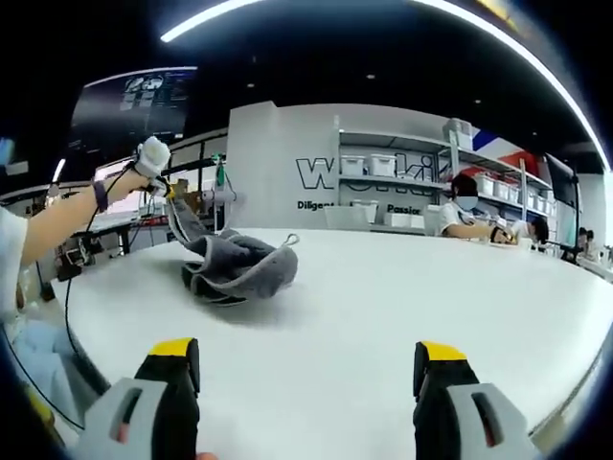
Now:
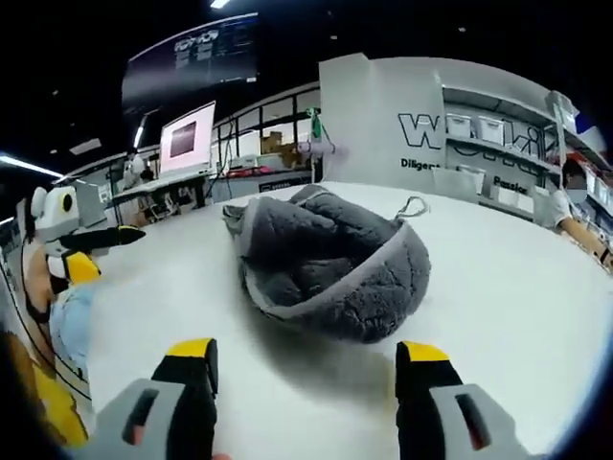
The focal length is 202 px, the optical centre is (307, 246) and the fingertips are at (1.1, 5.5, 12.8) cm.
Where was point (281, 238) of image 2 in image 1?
[222, 257]
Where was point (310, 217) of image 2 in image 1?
[238, 249]
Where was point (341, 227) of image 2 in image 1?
[253, 252]
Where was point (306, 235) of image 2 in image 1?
[237, 259]
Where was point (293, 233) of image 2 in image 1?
[230, 258]
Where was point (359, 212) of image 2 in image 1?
[261, 244]
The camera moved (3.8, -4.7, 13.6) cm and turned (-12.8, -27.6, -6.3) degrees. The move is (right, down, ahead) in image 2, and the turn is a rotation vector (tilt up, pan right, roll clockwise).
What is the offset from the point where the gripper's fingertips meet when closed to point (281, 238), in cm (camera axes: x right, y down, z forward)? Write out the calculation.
In image 1: (222, 257)
Lens distortion: too large to triangulate
Estimated depth ~ 15.2 cm
Right of the camera = (x - centre x) * depth / focal length = (281 - 307) * 15.2 / 202 = -2.0 cm
Down from the camera = (y - centre y) * depth / focal length = (238 - 246) * 15.2 / 202 = -0.6 cm
Offset = (right, down, depth) - fingertips = (-2.0, -0.6, 15.2) - (1.1, 5.5, 12.8) = (-3.1, -6.1, 2.4) cm
Would the fingertips close on that exact spot? no
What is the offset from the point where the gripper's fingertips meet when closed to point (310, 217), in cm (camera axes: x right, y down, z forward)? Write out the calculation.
In image 1: (238, 249)
Lens distortion: too large to triangulate
Estimated depth ~ 15.9 cm
Right of the camera = (x - centre x) * depth / focal length = (310 - 307) * 15.9 / 202 = 0.2 cm
Down from the camera = (y - centre y) * depth / focal length = (217 - 246) * 15.9 / 202 = -2.3 cm
Offset = (right, down, depth) - fingertips = (0.2, -2.3, 15.9) - (1.1, 5.5, 12.8) = (-0.9, -7.8, 3.1) cm
Would the fingertips close on that exact spot? no
